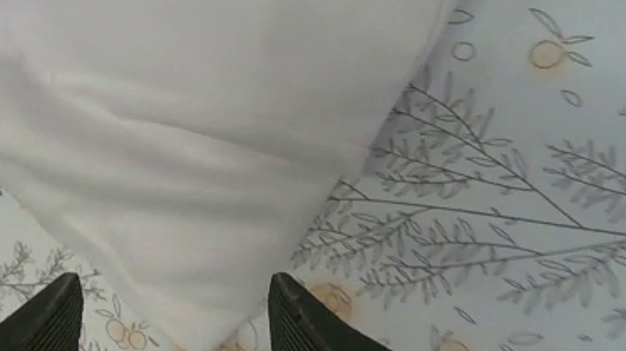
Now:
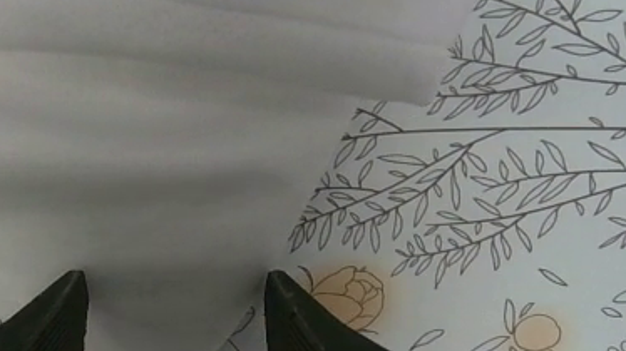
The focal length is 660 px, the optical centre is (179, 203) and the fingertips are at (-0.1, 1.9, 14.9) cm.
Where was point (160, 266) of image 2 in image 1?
[213, 265]
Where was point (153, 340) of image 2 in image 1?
[203, 312]
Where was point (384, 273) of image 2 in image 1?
[351, 292]
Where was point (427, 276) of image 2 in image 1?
[379, 300]
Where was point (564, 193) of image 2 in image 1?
[473, 256]
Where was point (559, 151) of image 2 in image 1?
[470, 227]
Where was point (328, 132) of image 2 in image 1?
[316, 192]
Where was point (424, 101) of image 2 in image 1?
[381, 181]
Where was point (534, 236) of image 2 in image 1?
[453, 284]
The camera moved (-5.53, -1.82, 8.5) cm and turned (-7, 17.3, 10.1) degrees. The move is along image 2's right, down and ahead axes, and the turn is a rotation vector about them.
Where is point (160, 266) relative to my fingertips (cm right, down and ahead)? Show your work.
Same point in image 1: (213, 265)
Lens distortion: small
Without the rotation = (213, 265) rotated by (7, -17.3, -10.1) degrees = (15, 195)
Parallax in x = 15 - 160 = -145 px
Pixels from centre = 15 - 179 = -164 px
Depth = (focal length * move right - pixels from centre * move ahead) / parallax = (660 * (-5.53) - (-164) * 8.5) / (-145) = (-3649.8 - (-1394)) / (-145) = -2255.8 / (-145) = 15.6 cm
Right of the camera = (x - centre x) * depth / focal length = (160 - 179) * 15.6 / 660 = -0.4 cm
Down from the camera = (y - centre y) * depth / focal length = (266 - 203) * 15.6 / 660 = 1.5 cm
Offset = (right, down, depth) - fingertips = (-0.4, 1.5, 15.6) - (-0.1, 1.9, 14.9) = (-0.3, -0.4, 0.7) cm
Would closing now pinch that exact spot? maybe
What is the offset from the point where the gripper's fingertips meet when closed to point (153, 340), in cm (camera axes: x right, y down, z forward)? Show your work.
Same point in image 1: (203, 312)
Lens distortion: small
Without the rotation = (203, 312) rotated by (7, -17.3, -10.1) degrees = (14, 244)
Parallax in x = 14 - 153 = -139 px
Pixels from centre = 14 - 179 = -165 px
Depth = (focal length * move right - pixels from centre * move ahead) / parallax = (660 * (-5.53) - (-165) * 8.5) / (-139) = (-3649.8 - (-1402.5)) / (-139) = -2247.3 / (-139) = 16.2 cm
Right of the camera = (x - centre x) * depth / focal length = (153 - 179) * 16.2 / 660 = -0.6 cm
Down from the camera = (y - centre y) * depth / focal length = (340 - 203) * 16.2 / 660 = 3.4 cm
Offset = (right, down, depth) - fingertips = (-0.6, 3.4, 16.2) - (-0.1, 1.9, 14.9) = (-0.5, 1.5, 1.3) cm
Would closing now pinch that exact spot? no
